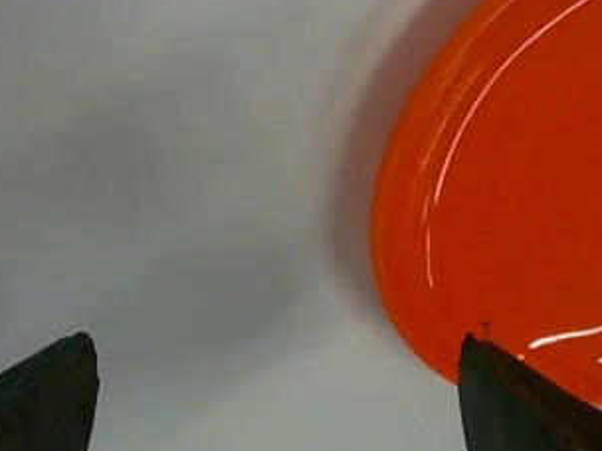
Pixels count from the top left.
1. How far back from the lens is the point at [553, 283]?
a. 0.310 m
b. 0.215 m
c. 0.446 m
d. 0.642 m
b. 0.215 m
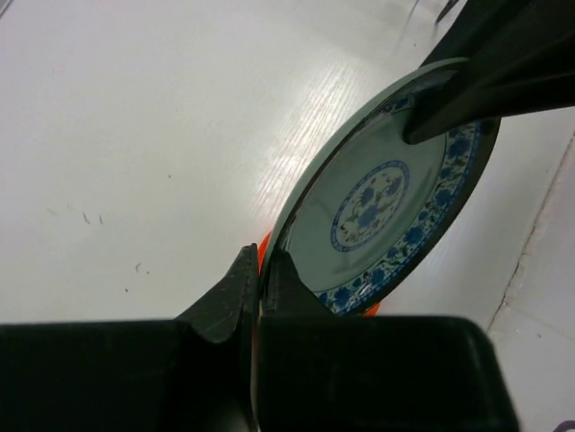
2. How far back from the lens is the point at [102, 218]?
a. 0.432 m
b. 0.287 m
a. 0.432 m
